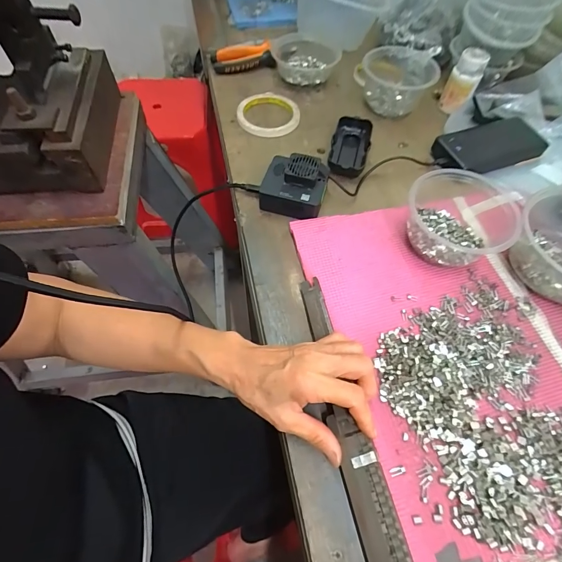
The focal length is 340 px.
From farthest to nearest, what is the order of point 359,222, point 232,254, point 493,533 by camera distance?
point 232,254 → point 359,222 → point 493,533

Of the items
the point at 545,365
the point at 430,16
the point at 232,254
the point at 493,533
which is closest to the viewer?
the point at 493,533

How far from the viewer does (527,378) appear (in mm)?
329

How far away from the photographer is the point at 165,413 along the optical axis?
0.52 metres

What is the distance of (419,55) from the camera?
0.59 metres

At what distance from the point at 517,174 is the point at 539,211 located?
0.11 metres

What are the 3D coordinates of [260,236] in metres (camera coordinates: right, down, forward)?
(-0.026, -0.057, 0.429)

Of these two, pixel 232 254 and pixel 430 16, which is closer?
pixel 430 16

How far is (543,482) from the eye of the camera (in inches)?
11.20

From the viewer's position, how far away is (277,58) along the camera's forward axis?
1.816 ft

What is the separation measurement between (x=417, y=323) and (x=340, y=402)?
0.14 meters

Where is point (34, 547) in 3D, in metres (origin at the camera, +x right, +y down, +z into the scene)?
(-0.170, 0.183, 0.234)

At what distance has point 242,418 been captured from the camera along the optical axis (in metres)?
0.53

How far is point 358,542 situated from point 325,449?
0.240 ft

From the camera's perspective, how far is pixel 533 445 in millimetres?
299

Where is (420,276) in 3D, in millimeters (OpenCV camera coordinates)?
(160, -6, 389)

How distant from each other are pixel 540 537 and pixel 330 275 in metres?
0.28

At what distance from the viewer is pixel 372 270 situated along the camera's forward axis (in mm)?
391

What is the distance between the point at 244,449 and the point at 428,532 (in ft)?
1.04

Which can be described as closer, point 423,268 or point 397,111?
point 423,268

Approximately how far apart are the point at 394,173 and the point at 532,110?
9.51 inches

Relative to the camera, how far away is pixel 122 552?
33.7 centimetres

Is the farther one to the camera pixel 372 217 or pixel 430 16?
pixel 430 16
